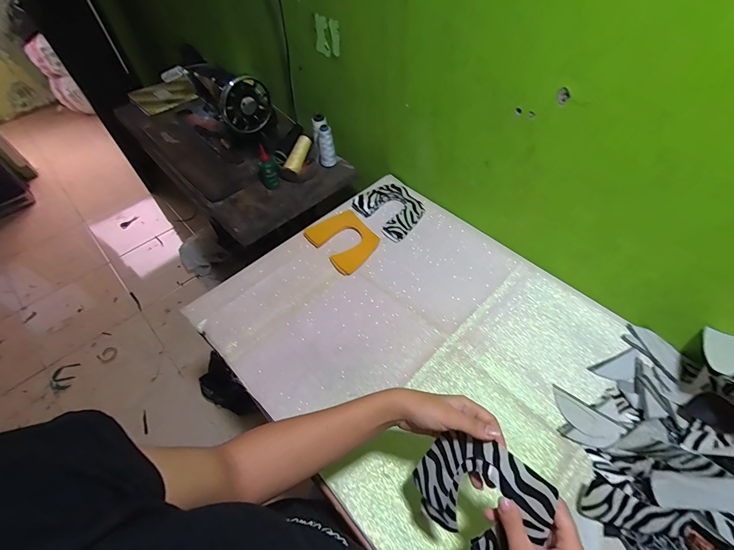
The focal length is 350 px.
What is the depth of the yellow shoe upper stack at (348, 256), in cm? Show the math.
Edge pixels: (320, 221), (363, 264)
Real size ≈ 14.0 cm
Size in pixels = √((363 - 320)² + (264 - 221)²) = 61 px
Distance from the camera = focal length × real size / size in pixels = 350 × 14.0 / 61 = 80.3 cm
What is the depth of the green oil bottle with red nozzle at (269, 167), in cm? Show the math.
Edge pixels: (259, 144), (272, 189)
Real size ≈ 12.4 cm
Size in pixels = √((272 - 259)² + (189 - 144)²) = 47 px
Distance from the camera = focal length × real size / size in pixels = 350 × 12.4 / 47 = 92.3 cm
